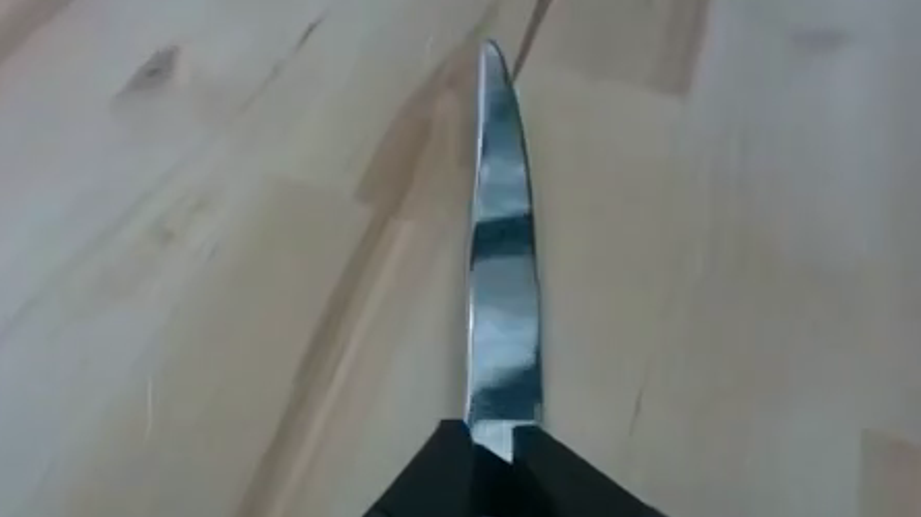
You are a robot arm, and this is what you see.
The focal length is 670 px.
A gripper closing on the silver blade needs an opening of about 1 cm.
